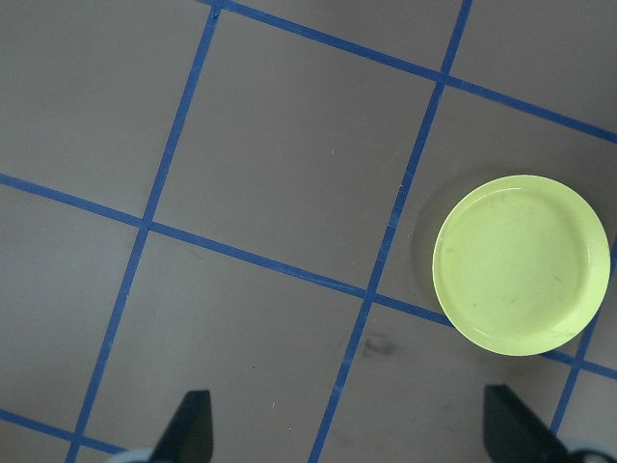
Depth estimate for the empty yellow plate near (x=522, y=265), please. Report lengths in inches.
18.4 inches
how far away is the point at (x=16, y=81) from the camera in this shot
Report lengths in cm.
44.8 centimetres
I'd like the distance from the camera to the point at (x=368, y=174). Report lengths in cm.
46.2 centimetres
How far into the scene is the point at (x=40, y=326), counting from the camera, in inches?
18.1 inches
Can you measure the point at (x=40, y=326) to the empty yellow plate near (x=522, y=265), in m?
0.505 metres
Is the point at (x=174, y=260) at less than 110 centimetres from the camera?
Yes
